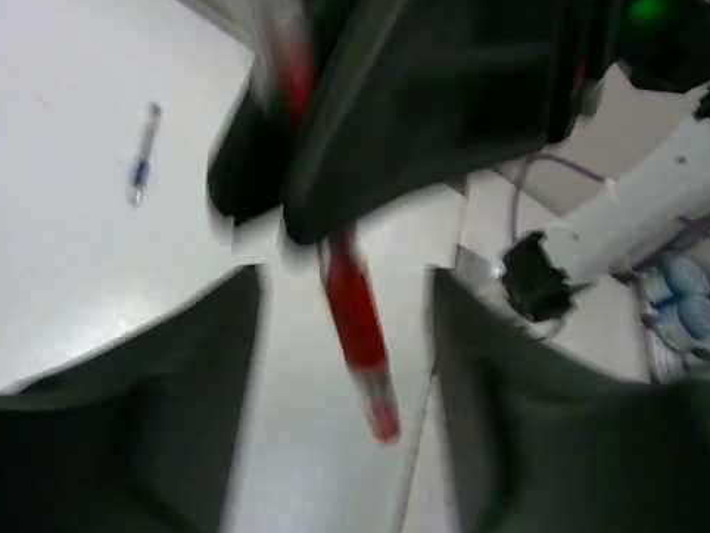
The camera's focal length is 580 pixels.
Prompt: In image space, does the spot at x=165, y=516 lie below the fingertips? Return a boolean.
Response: true

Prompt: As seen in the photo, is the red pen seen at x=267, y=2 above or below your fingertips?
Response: above

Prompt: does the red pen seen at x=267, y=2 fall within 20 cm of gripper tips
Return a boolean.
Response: true

